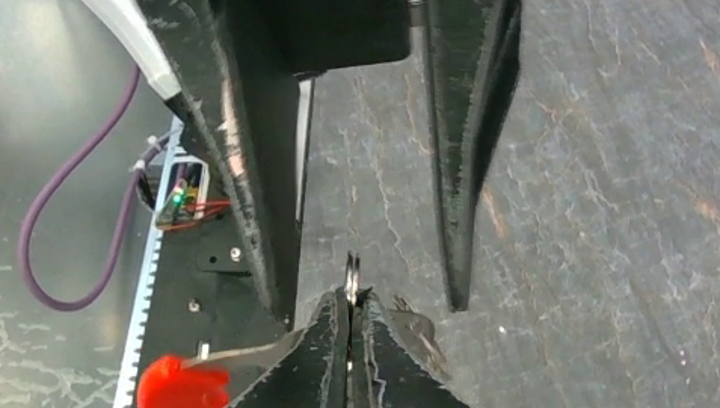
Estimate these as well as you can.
<question>Quick one: depth of the surface at (367, 268)?
a. 25.3 centimetres
b. 12.2 centimetres
c. 52.7 centimetres
d. 109.5 centimetres</question>
<answer>c</answer>
<question>Which one is deeper in the image, the surface at (162, 156) or the surface at (29, 378)?
a. the surface at (162, 156)
b. the surface at (29, 378)</question>
<answer>a</answer>
<question>Based on this photo, what's the distance between the surface at (658, 319) and the surface at (513, 150)?
a. 18.3 centimetres
b. 10.6 centimetres</question>
<answer>a</answer>
<question>How far off is the surface at (162, 156) from the surface at (216, 141)?
a. 81.0 centimetres
b. 140.6 centimetres
c. 46.6 centimetres
d. 26.8 centimetres</question>
<answer>c</answer>
